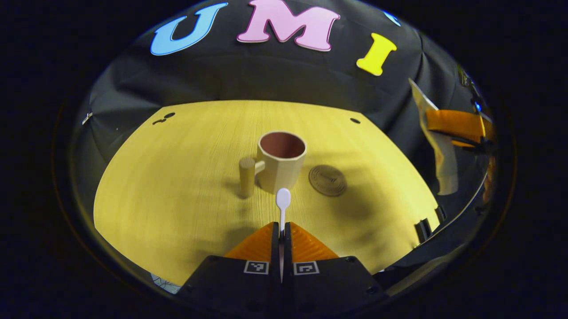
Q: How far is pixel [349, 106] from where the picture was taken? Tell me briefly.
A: I'd say 61.1 cm.
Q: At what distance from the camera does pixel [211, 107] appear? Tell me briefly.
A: Roughly 48.8 cm.
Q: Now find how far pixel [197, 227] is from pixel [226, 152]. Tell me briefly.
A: Roughly 20.2 cm.
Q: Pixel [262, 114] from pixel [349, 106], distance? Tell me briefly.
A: Roughly 44.6 cm in a straight line.
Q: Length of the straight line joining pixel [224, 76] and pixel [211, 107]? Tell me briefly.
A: Estimated: 15.6 cm.
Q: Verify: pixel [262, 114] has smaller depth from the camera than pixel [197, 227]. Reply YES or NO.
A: NO
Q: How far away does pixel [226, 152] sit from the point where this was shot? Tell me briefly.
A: Approximately 31.4 cm.
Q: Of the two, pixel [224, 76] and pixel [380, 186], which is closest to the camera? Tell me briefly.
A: Pixel [380, 186].
